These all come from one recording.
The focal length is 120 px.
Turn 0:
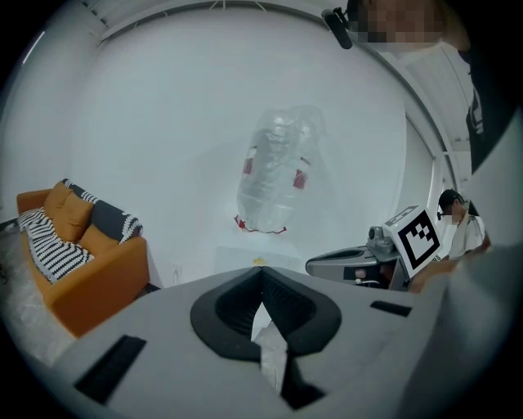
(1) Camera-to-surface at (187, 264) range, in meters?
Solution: about 0.676m
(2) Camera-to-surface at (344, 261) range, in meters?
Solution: about 0.145m
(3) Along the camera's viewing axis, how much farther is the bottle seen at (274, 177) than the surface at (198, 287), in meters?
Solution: about 0.305m
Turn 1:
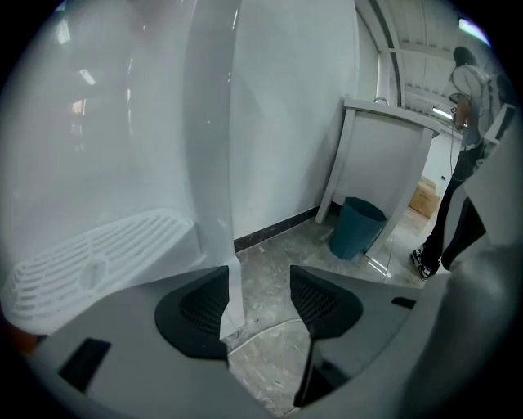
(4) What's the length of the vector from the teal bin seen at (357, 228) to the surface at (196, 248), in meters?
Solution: about 0.615m
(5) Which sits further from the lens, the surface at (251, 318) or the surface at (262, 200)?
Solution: the surface at (262, 200)
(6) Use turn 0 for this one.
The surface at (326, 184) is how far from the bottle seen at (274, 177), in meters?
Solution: about 0.439m
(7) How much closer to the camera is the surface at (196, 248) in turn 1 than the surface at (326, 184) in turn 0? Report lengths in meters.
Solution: 0.576m
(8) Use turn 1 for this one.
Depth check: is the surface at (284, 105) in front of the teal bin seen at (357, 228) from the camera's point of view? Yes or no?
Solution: yes
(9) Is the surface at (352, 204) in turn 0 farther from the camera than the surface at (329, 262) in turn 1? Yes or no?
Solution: yes
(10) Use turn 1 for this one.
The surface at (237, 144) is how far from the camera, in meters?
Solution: about 0.338m
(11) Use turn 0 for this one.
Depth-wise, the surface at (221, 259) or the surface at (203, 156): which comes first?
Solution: the surface at (221, 259)
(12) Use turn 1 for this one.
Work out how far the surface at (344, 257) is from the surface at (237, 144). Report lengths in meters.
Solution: about 0.727m
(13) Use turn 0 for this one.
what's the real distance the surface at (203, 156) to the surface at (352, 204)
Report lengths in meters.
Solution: about 0.929m
